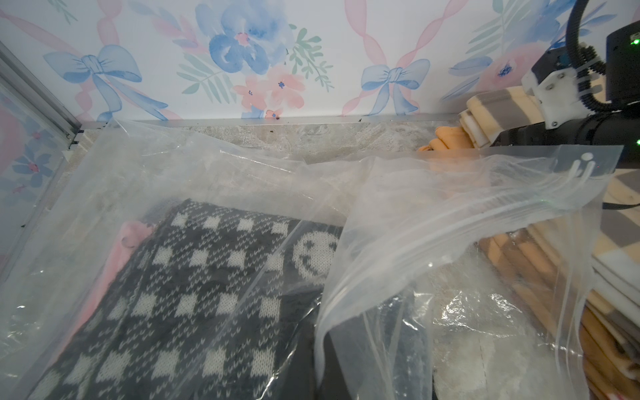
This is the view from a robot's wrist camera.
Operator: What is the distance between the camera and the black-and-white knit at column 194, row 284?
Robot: 22cm
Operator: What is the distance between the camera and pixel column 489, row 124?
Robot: 40cm
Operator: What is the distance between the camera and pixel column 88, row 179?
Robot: 40cm
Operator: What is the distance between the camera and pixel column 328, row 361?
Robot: 7cm
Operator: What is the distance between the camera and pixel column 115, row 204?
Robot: 37cm
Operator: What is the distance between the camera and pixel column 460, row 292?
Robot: 34cm
